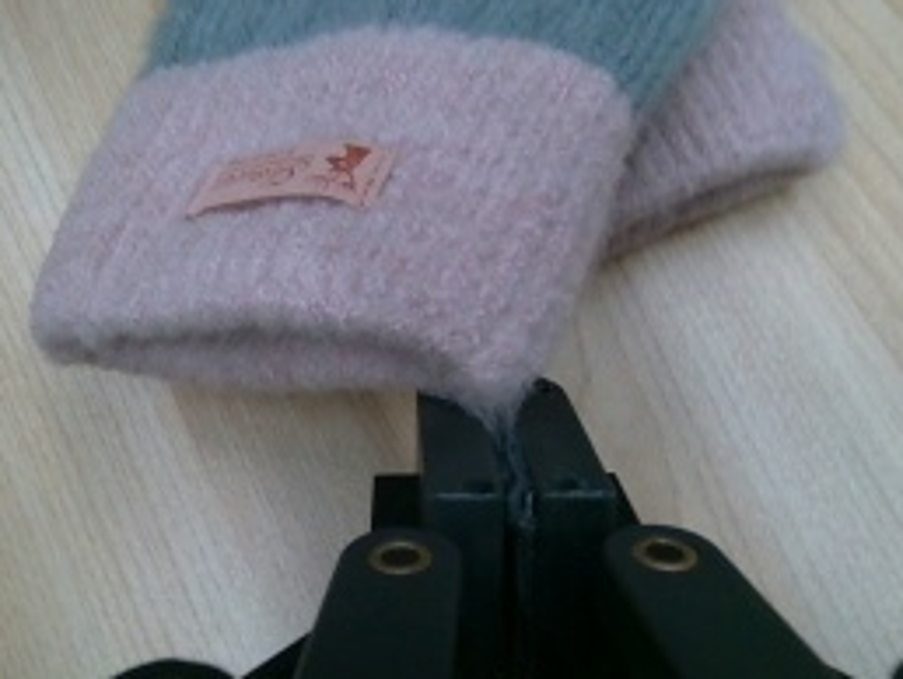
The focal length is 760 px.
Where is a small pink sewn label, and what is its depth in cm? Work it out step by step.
Location: (323, 169)
Opposite edges: (209, 181), (391, 170)
Span in pixels = sqrt((391 - 209)**2 + (181 - 170)**2) = 182 px
Actual span ~ 2.9 cm
Distance from the camera = focal length * actual span / span in pixels = 760 * 2.9 / 182 = 12.1 cm
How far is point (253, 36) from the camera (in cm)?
13.4
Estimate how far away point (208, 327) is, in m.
0.11
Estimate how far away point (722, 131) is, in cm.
12.6
